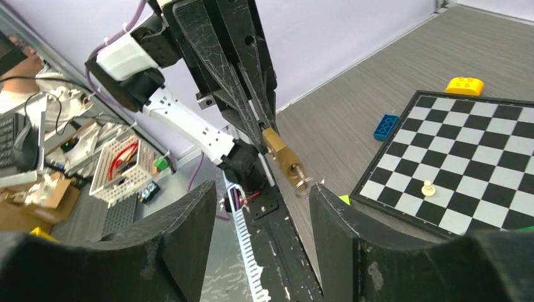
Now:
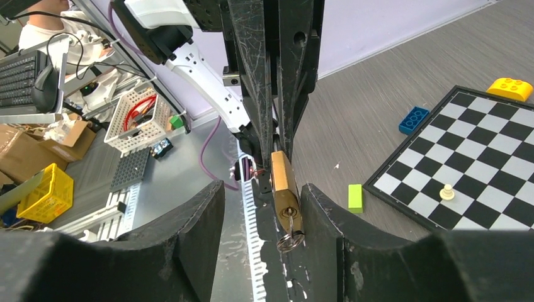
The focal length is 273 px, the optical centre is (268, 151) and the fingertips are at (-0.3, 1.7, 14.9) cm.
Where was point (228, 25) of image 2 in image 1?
[189, 53]
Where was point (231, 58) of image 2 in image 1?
[200, 83]
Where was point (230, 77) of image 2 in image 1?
[204, 99]
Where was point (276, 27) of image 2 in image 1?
[229, 41]
